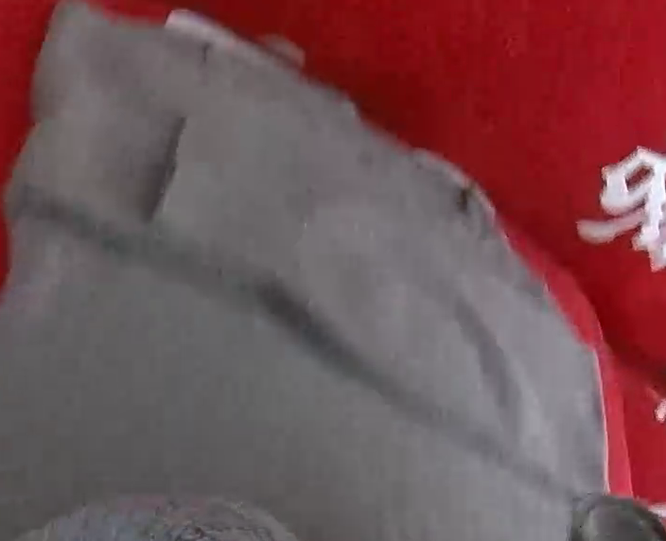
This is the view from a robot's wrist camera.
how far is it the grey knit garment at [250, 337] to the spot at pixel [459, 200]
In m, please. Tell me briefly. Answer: Approximately 0.258 m.
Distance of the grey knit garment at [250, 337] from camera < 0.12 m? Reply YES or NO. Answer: NO
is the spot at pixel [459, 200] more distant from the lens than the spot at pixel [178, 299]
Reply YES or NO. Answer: YES
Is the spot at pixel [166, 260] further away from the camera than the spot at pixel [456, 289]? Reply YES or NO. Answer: NO
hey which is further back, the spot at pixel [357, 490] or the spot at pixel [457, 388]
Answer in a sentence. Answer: The spot at pixel [457, 388] is farther.
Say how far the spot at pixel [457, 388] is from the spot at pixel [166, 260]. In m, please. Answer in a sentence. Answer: I get 0.179 m.
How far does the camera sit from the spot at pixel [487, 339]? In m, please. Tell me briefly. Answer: Maybe 0.364 m.
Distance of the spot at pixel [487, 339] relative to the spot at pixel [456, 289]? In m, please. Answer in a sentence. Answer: It comes to 0.037 m.
